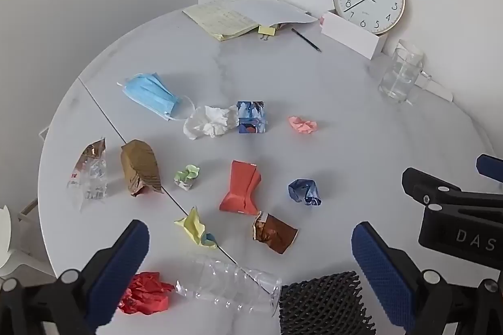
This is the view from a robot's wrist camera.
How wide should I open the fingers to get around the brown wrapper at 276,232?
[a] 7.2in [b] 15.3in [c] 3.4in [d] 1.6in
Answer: [d]
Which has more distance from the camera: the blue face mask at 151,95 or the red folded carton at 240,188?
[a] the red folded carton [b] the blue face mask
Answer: [b]
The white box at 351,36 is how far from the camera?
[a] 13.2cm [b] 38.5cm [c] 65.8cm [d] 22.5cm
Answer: [c]
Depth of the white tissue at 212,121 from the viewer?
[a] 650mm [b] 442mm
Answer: [b]
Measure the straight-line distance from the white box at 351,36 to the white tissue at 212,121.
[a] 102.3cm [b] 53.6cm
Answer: [b]
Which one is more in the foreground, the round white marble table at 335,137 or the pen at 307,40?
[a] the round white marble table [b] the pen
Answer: [a]
